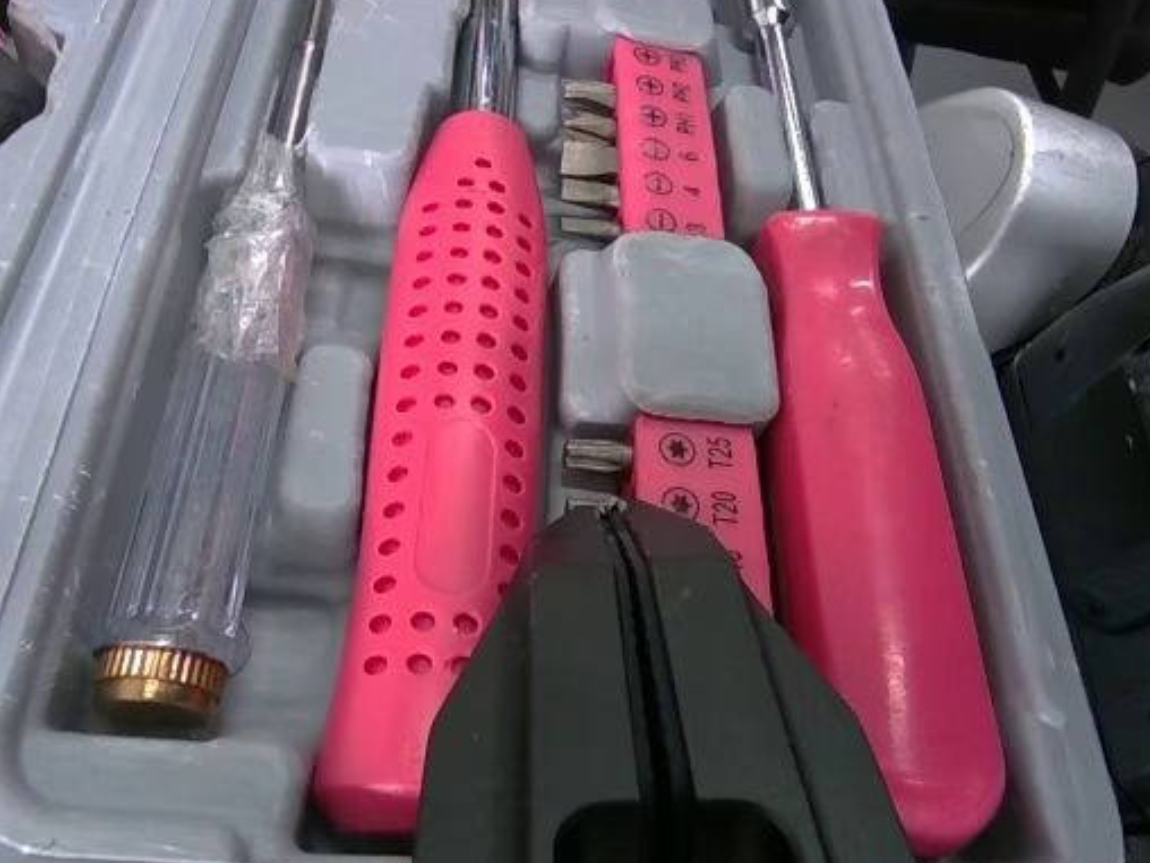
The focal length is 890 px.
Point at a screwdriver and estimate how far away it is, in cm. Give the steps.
Location: (456, 458)
Endpoints: (378, 371), (542, 396)
Apparent size = √((542 − 378)² + (396 − 371)²) = 166 px
Physical size ≈ 2.0 cm
Distance = focal length × physical size / apparent size = 890 × 2.0 / 166 = 10.7 cm
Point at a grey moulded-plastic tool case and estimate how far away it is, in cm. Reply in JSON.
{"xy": [159, 16], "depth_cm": 12.7}
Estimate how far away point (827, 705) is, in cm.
6.4
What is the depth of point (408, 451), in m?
0.10
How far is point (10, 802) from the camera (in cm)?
7.7
